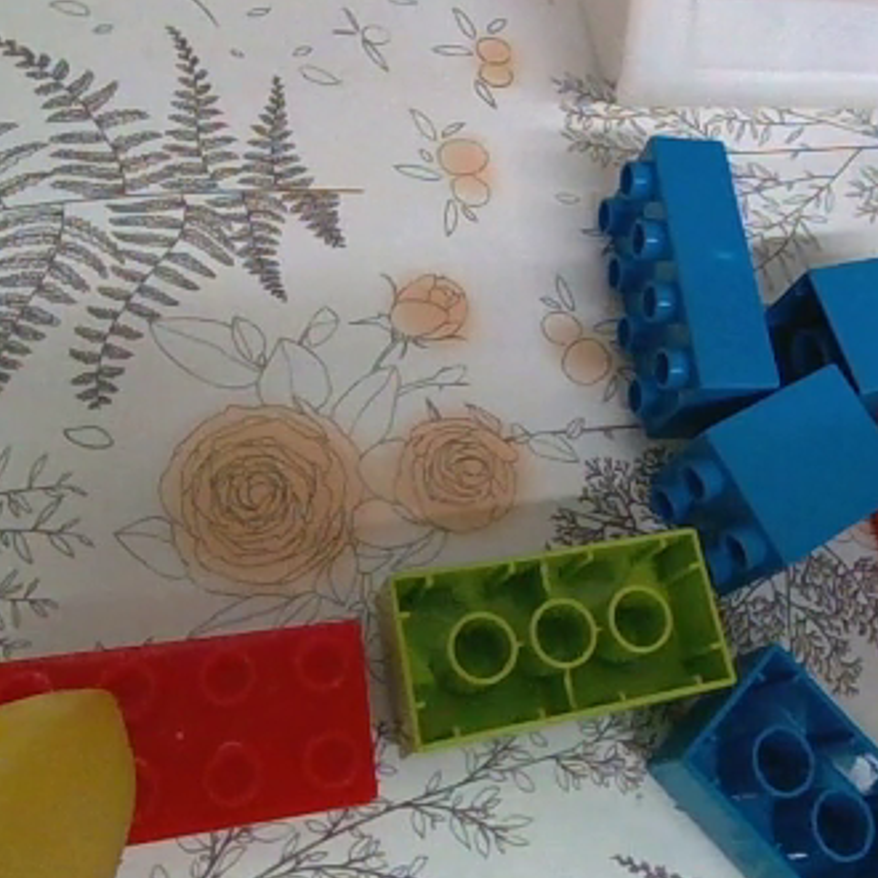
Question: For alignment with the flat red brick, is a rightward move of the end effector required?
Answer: Nope.

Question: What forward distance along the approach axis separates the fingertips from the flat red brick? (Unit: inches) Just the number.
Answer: 2.3

